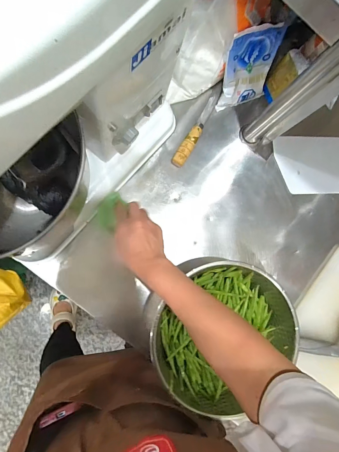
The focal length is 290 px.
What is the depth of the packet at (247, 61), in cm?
53.1
